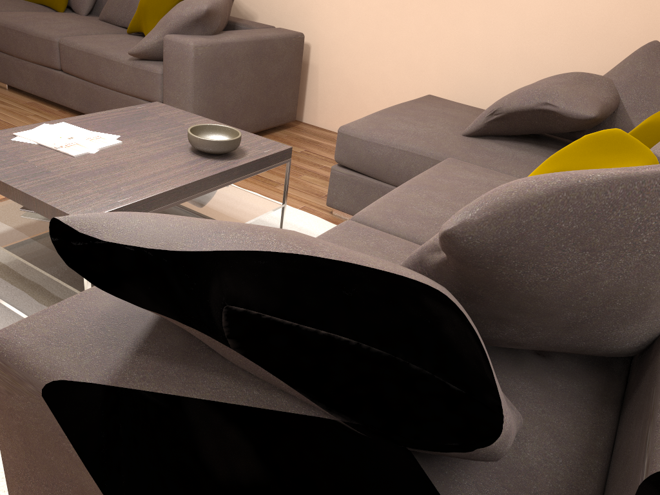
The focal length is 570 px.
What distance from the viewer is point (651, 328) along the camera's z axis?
1.21 m

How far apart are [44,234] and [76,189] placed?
41 cm

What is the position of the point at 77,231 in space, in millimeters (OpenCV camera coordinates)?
(-407, -26, 920)

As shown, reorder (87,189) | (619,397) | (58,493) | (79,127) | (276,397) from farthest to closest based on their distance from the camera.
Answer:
(79,127)
(87,189)
(619,397)
(58,493)
(276,397)

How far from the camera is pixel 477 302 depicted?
1.11 metres

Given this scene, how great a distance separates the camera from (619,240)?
0.96 meters

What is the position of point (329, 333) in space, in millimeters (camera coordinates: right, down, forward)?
(-1, 204, 1356)

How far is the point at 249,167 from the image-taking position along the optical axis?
236 cm

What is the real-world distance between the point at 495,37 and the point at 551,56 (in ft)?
1.30

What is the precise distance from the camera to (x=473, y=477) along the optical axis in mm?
1047

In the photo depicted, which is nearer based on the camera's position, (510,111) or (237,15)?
(510,111)

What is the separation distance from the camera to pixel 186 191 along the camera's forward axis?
2.08 m

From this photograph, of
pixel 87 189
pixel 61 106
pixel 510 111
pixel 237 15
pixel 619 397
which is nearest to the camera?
pixel 619 397

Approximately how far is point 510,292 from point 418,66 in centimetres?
355

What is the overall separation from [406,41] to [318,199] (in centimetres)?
157

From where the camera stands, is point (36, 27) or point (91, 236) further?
point (36, 27)

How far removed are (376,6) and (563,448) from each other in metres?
3.83

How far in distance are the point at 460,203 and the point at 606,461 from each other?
3.93ft

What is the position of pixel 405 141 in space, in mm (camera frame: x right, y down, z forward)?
(387, -546, 2943)

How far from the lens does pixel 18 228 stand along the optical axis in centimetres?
220

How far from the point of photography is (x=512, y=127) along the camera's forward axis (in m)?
2.99

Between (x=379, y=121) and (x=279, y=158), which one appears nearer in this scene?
(x=279, y=158)

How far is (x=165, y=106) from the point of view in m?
2.88
